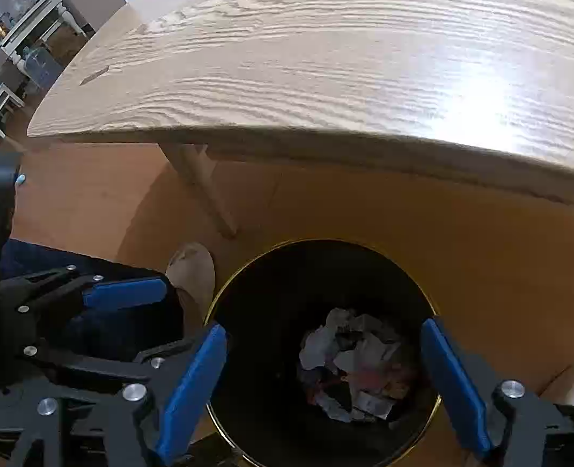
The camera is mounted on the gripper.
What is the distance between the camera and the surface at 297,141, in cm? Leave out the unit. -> 15.1
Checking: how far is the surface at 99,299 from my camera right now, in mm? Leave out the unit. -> 177
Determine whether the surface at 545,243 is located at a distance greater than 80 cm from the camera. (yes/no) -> No
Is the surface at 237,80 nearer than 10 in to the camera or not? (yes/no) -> Yes
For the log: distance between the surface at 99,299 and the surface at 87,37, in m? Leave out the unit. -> 3.444
